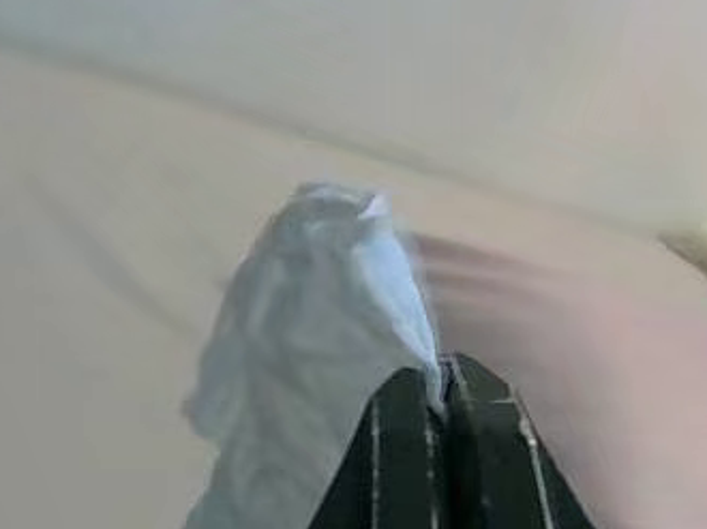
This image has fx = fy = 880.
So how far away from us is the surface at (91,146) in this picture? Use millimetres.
823
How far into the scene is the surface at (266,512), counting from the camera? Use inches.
5.3
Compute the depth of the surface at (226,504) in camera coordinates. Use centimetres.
13.9
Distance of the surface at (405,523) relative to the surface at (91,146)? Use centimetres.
79.7
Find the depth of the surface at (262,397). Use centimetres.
13.8
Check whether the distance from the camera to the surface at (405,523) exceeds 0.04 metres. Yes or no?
Yes
